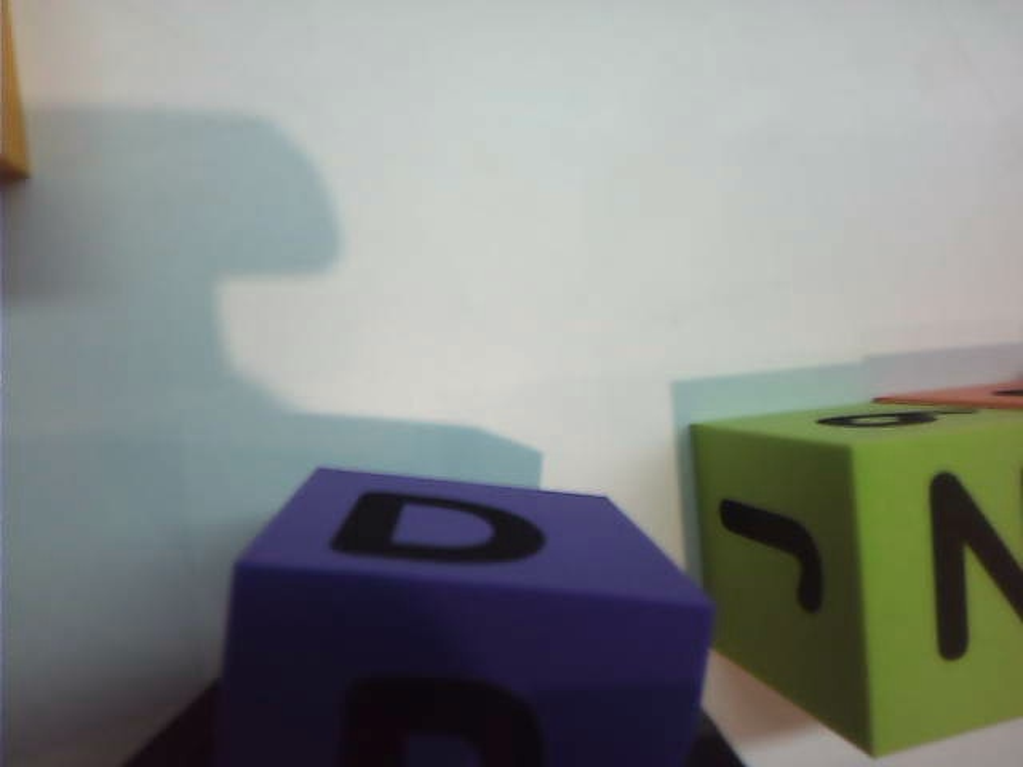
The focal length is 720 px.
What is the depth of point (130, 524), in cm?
13.1
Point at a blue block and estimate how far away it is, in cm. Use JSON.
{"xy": [421, 619], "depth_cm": 7.4}
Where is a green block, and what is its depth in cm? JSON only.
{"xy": [860, 539], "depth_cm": 11.5}
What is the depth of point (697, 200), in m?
0.162
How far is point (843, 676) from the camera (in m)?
0.121
